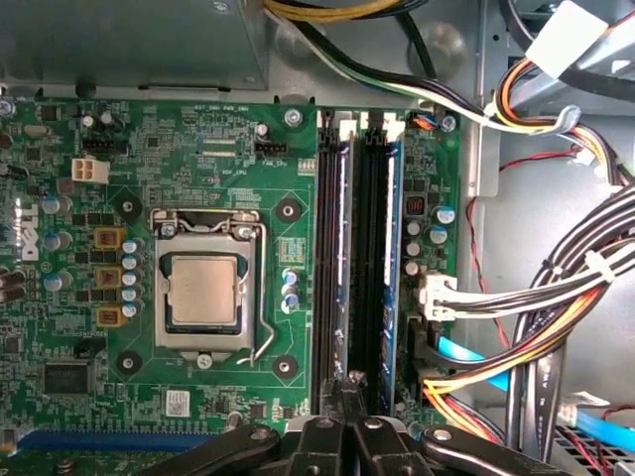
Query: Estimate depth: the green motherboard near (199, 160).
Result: ~18.4 cm
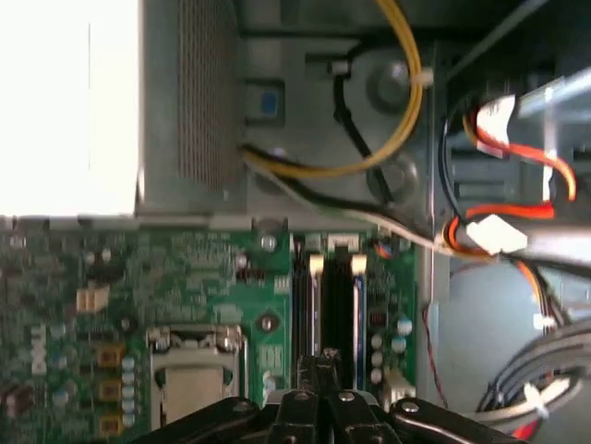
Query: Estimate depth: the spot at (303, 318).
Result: ~18.2 cm
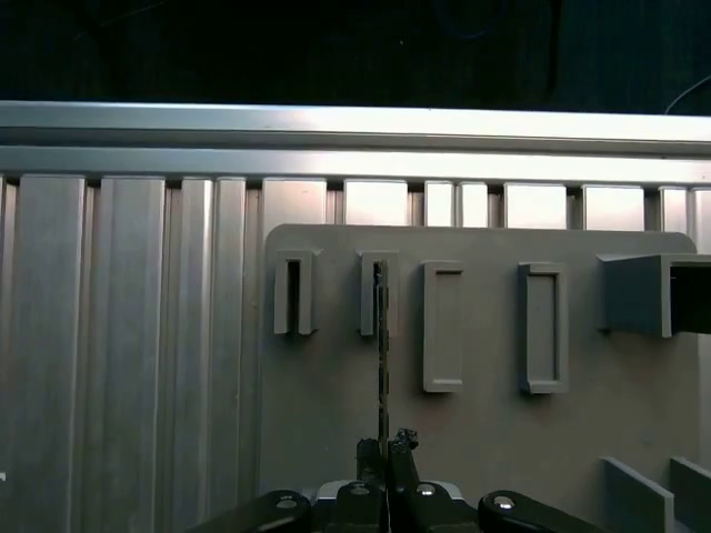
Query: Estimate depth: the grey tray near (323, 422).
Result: ~20.5 cm
